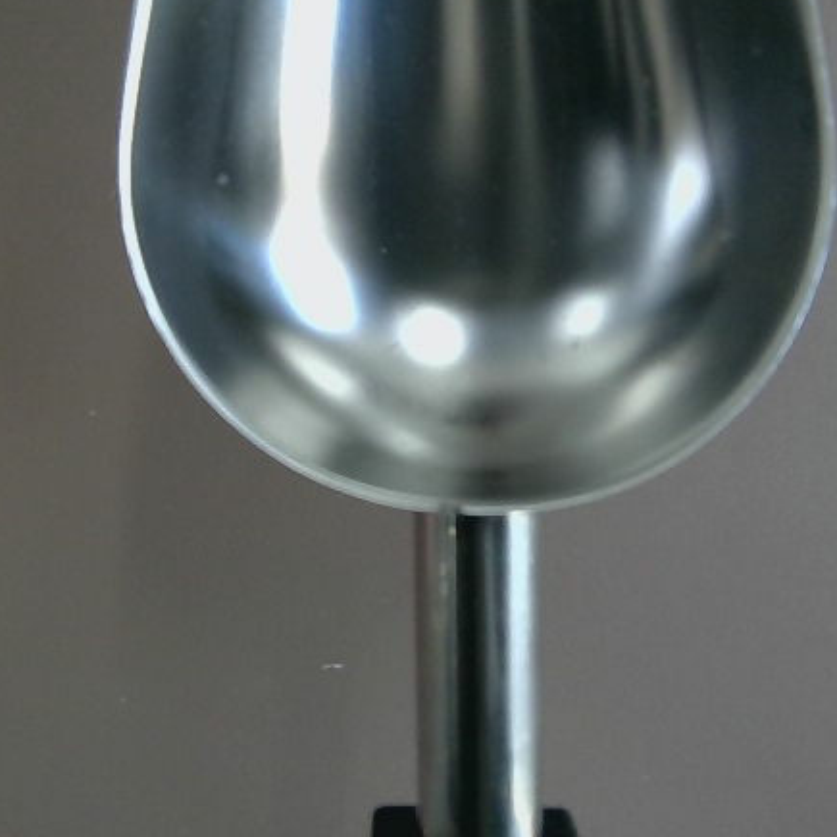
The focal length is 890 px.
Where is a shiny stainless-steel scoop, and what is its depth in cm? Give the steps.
Pixel: (476, 181)
Edge pixels: (189, 375), (766, 375)
Span in pixels = 766 - 189 = 577 px
True span: about 8.4 cm
Distance from the camera = focal length * true span / span in pixels = 890 * 8.4 / 577 = 13.0 cm
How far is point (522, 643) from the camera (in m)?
0.105
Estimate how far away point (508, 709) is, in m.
0.104
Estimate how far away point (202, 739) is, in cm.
25.1
